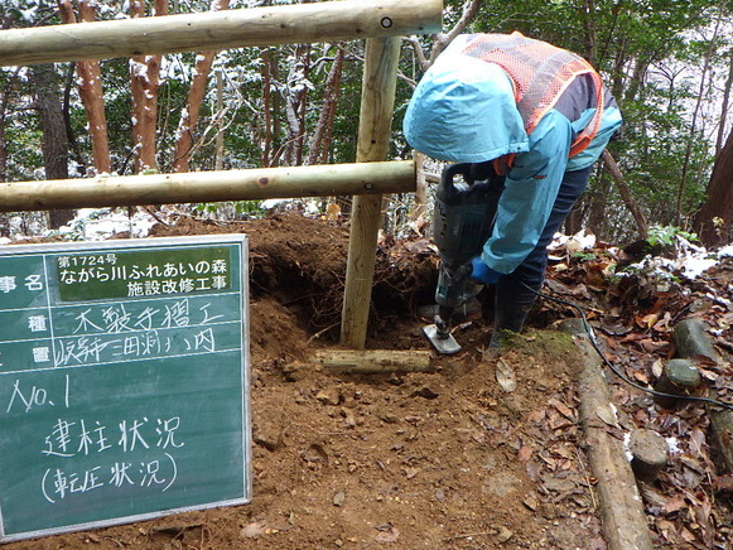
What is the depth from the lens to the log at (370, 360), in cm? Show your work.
Edge pixels: (310, 361), (432, 362)
True span parallel to the image plane ≈ 40.7 cm
Apparent span = √((432 - 310)² + (362 - 361)²) = 122 px
Focal length ≈ 650 px
Depth = focal length · true span / apparent span = 650 · 40.7 / 122 = 216.8 cm
